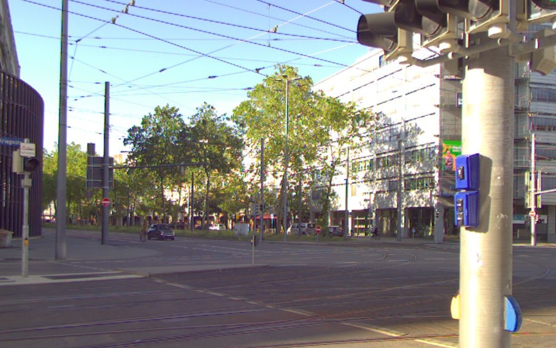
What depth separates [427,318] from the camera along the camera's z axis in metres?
8.53

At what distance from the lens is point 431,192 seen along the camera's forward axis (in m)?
62.0

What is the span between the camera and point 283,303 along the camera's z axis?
9590 mm

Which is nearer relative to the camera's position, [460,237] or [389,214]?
[460,237]

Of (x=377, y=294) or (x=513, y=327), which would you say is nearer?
(x=513, y=327)

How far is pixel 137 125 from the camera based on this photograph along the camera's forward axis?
210 ft

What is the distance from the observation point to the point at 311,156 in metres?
56.4

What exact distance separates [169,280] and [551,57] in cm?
1087

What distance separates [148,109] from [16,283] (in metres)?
55.4

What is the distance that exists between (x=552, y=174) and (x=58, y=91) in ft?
193

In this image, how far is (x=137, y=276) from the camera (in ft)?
44.0

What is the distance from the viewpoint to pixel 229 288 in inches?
464

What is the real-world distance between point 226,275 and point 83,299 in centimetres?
543

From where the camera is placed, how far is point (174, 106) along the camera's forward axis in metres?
66.0

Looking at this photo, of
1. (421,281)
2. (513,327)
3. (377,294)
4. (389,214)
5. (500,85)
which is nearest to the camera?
(500,85)

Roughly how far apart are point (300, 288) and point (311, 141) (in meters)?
46.2

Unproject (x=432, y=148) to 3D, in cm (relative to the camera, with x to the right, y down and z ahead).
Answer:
(1738, -267, 6378)

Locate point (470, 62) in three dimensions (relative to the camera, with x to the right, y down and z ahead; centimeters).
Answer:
(108, -61, 325)

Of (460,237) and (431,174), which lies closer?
(460,237)

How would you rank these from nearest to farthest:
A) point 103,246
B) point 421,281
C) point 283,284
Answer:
point 283,284, point 421,281, point 103,246

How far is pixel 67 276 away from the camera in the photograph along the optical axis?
12.8m

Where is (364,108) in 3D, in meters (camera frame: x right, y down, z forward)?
(9.23, -6.77, 60.61)

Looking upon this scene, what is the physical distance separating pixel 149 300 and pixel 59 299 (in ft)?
5.45
